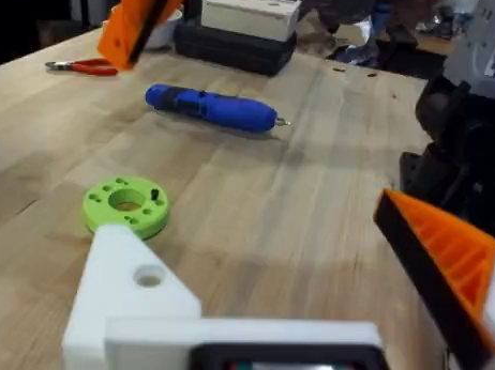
**Report the depth value at the screwdriver at (211, 105). Use millimetres. Just the number.**
580

**How long is the screwdriver at (211, 105) in reality? Use millimetres. Just the number.**
209

**What's the grasp width for the screwdriver at (211, 105)? Use millimetres. Just the number.**
44

**How far from the camera would you say the holder at (101, 209) is? Use millimetres. Just the number.**
392

